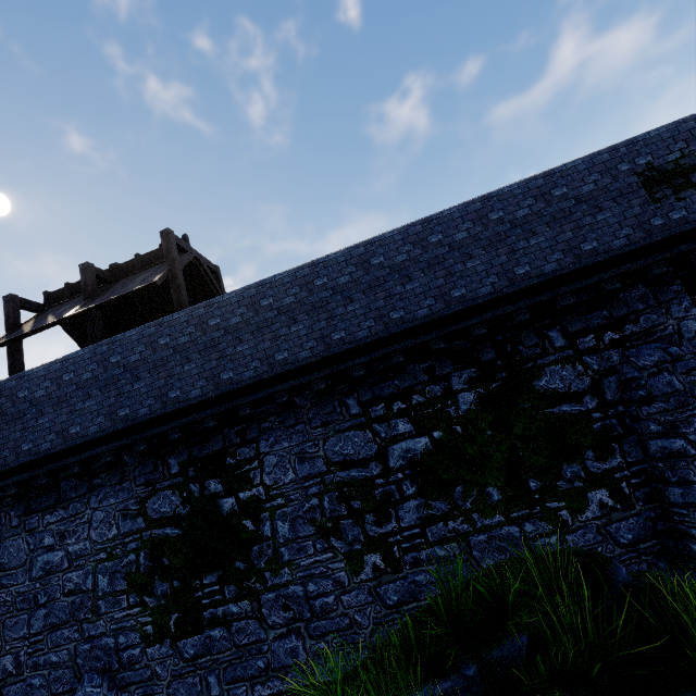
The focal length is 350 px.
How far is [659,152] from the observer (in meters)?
7.92

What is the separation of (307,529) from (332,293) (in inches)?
224

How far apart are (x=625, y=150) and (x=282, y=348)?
9.31m

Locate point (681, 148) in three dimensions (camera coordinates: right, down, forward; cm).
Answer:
(752, -450, 786)

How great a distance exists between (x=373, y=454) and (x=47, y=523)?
914 cm

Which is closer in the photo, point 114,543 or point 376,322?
point 376,322

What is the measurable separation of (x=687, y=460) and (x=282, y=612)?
8.93 metres

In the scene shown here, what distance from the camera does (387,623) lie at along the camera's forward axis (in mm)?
7555

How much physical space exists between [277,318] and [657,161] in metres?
9.51

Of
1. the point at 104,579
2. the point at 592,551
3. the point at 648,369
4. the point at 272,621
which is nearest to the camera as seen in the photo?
the point at 592,551

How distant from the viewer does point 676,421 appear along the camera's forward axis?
6719 millimetres

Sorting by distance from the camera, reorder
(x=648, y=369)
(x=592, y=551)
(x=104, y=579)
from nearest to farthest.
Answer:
(x=592, y=551), (x=648, y=369), (x=104, y=579)

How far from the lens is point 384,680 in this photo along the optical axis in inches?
160

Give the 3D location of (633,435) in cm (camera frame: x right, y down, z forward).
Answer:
(607, 186, 740)

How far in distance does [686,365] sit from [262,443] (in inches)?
368

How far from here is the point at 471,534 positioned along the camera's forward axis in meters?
7.59

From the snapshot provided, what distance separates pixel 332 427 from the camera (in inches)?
337

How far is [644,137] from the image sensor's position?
26.4 ft

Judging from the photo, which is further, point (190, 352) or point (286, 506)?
point (190, 352)

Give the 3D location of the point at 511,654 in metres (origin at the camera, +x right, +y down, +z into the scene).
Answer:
(1.86, 3.47, 3.95)

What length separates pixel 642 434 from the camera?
721 centimetres

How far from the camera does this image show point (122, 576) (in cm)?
880

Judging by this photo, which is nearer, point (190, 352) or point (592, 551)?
point (592, 551)
